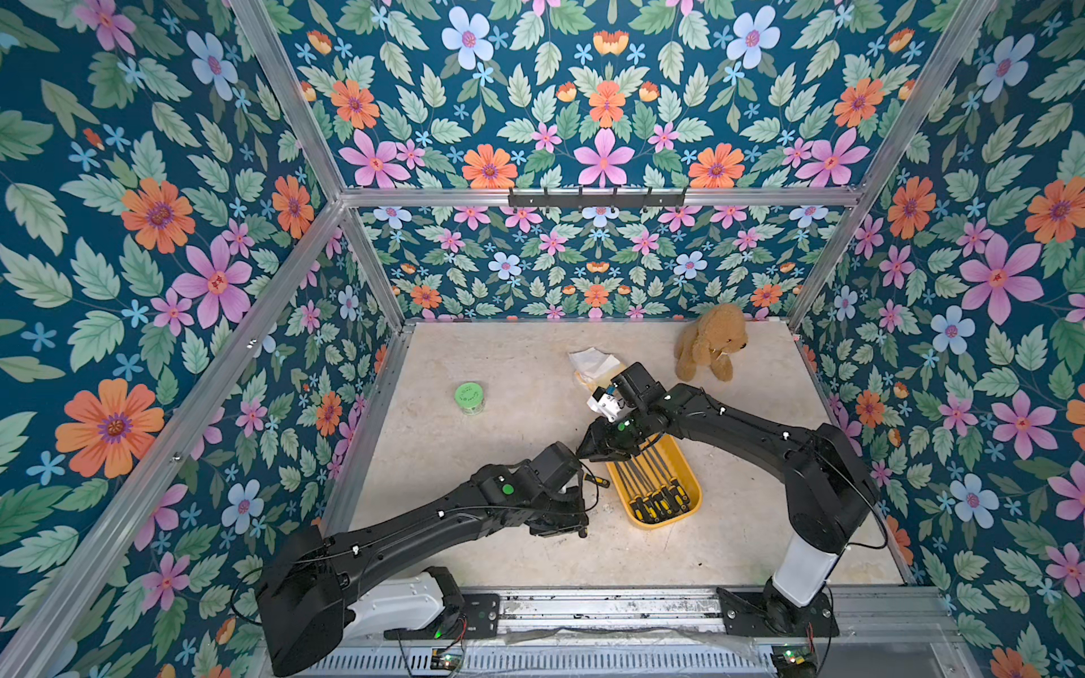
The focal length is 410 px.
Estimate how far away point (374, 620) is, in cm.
52.5
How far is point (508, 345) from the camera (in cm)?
117.5
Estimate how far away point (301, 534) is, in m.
0.433
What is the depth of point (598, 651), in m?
0.720
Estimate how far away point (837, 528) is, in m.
0.468
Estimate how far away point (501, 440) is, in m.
0.991
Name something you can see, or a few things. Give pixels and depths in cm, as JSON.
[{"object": "file tool four", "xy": [660, 499], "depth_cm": 87.1}, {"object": "yellow plastic storage box", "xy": [686, 481], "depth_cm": 88.5}, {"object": "file tool three", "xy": [659, 490], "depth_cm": 89.4}, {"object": "file tool six", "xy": [646, 502], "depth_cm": 87.7}, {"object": "file tool seven", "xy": [637, 500], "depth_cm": 87.7}, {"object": "file tool five", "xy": [651, 499], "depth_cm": 87.7}]
